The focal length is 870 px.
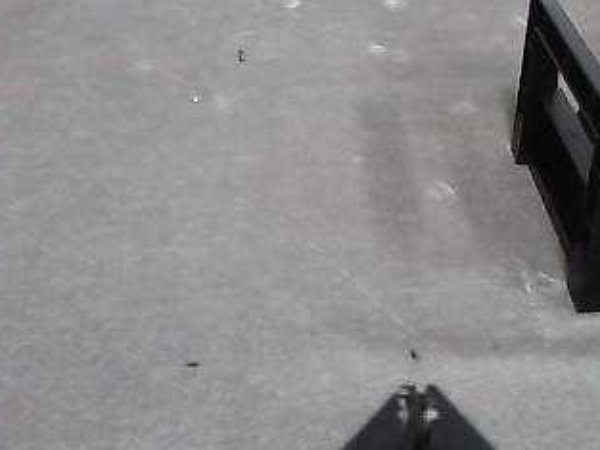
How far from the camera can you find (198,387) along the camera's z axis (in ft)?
0.942

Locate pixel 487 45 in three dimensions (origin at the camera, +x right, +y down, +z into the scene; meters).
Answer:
(0.110, -0.106, 0.505)

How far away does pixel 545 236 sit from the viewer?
0.348 meters

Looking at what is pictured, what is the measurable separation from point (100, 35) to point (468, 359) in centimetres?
32.3

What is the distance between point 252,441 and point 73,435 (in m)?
0.053

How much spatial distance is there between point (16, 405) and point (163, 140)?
16.6 cm

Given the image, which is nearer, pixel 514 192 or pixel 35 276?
pixel 35 276

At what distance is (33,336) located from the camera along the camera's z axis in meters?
0.311

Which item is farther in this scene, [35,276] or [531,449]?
[35,276]

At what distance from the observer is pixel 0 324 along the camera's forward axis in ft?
1.037

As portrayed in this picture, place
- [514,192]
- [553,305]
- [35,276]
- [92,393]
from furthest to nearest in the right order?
1. [514,192]
2. [35,276]
3. [553,305]
4. [92,393]

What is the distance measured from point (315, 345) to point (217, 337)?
0.034 metres

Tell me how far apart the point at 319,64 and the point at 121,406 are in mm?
259

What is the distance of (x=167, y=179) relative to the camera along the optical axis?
1.278 feet

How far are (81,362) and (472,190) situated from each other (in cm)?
17.7

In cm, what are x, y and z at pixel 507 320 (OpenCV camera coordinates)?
(7.4, 3.5, 30.6)

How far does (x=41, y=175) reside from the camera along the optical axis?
39.5 cm

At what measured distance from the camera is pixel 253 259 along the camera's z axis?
0.341 metres

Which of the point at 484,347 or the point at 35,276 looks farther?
the point at 35,276

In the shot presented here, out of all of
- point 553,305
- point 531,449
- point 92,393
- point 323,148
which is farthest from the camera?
point 323,148

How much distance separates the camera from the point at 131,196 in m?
0.380

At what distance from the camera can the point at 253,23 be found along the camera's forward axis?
0.532m

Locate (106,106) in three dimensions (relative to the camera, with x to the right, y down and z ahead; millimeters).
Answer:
(-94, -58, 447)
